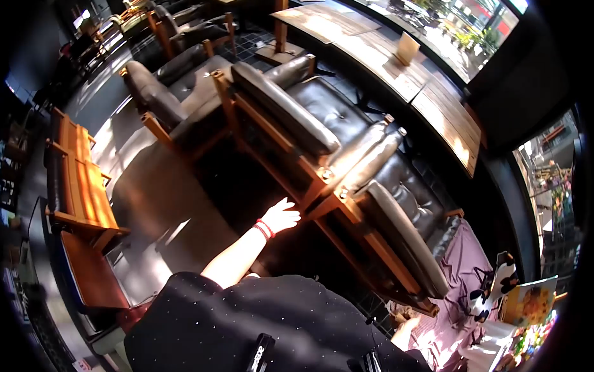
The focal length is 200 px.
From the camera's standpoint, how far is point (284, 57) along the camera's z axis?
173.3 cm

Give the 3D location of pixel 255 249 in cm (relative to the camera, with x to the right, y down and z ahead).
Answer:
(-10.3, 15.8, 46.8)

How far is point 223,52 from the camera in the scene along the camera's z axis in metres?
1.73

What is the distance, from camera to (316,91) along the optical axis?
1.19 metres

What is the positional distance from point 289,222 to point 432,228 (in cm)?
98.6

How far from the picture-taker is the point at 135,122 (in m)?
1.61

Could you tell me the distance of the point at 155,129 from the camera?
2.257ft

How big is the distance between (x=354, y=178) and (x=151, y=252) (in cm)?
152.2

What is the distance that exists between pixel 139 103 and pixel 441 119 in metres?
1.67

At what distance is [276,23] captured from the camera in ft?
4.58

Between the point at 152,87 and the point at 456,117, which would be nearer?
the point at 152,87

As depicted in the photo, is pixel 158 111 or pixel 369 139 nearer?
pixel 158 111

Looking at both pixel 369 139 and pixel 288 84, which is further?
pixel 288 84

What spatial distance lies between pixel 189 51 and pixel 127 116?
1296 millimetres

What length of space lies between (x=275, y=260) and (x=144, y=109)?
50.65 inches

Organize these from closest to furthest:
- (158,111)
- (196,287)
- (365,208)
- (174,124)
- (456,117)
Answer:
(196,287) < (365,208) < (158,111) < (174,124) < (456,117)

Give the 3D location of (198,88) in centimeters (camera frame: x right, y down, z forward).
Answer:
(-66.3, -66.7, 110.4)

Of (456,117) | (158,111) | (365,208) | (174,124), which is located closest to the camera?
(365,208)

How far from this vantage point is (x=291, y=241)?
4.156ft

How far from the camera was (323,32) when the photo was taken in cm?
107.3

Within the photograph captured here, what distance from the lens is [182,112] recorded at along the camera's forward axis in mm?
887

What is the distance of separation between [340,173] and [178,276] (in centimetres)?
70.0

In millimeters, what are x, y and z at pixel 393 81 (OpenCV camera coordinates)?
(613, -646, 1004)
